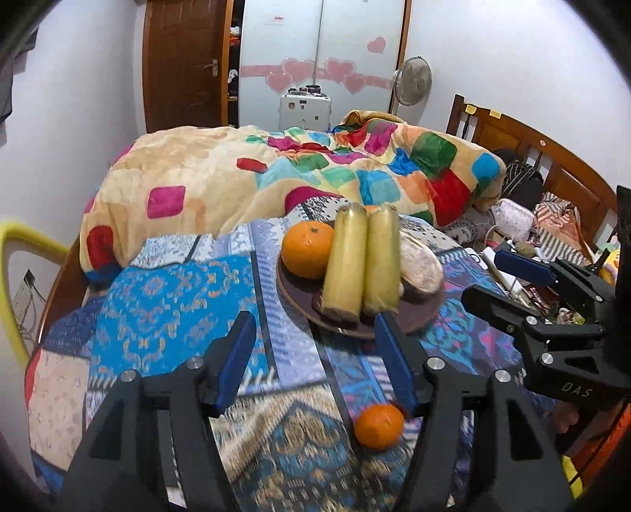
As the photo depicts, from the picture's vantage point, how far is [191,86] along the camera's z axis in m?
1.728

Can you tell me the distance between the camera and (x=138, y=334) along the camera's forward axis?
19.4 centimetres

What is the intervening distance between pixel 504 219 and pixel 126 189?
1.270 meters

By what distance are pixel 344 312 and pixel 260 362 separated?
87 mm

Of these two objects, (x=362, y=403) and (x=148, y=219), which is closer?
(x=362, y=403)

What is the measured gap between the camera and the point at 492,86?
925 millimetres

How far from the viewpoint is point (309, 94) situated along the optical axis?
1464 millimetres

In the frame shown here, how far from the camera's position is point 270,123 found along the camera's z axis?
177.5 cm

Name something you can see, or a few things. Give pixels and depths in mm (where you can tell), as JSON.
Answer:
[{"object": "wooden headboard", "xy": [552, 158]}, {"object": "dark brown plate", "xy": [300, 303], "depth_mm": 225}, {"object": "small orange", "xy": [379, 427], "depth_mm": 130}, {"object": "rumpled colourful quilt", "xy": [276, 185], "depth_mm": 460}]

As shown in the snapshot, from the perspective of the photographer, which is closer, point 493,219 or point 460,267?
point 460,267

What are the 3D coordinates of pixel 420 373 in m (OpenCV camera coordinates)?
(0.036, 0.041, 0.070)

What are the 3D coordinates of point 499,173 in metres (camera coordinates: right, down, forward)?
(0.539, -0.237, 0.534)

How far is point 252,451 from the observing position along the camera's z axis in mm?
131

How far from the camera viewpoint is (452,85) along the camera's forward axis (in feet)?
4.055

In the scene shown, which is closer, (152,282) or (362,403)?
(362,403)

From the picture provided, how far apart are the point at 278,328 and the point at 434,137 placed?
2.433 ft

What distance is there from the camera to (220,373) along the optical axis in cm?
7.1

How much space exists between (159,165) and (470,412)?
73.9cm
